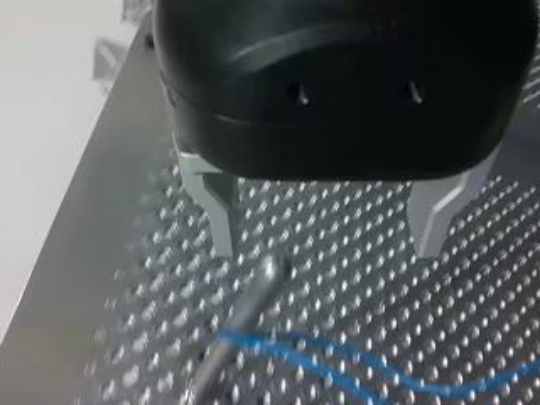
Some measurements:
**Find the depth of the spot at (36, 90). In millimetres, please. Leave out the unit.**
436

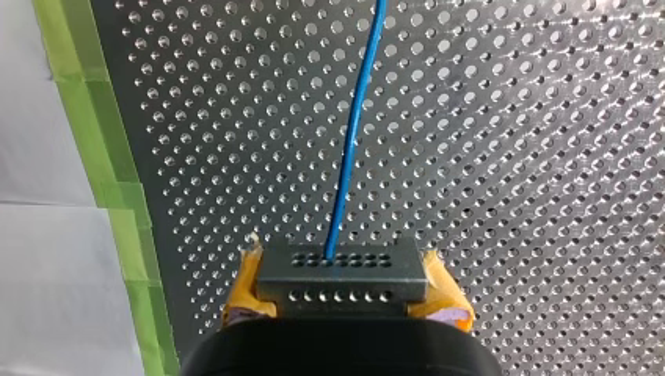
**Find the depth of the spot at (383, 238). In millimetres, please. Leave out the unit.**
432

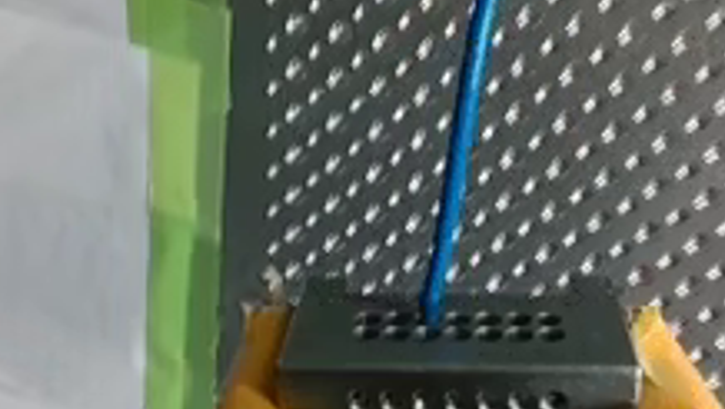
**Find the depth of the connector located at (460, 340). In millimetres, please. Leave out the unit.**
116

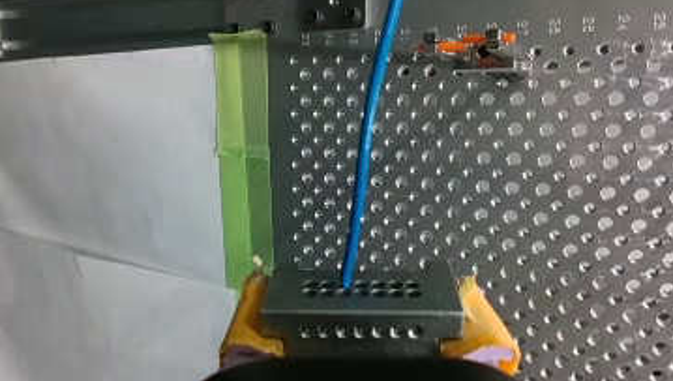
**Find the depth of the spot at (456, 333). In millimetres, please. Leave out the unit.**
109

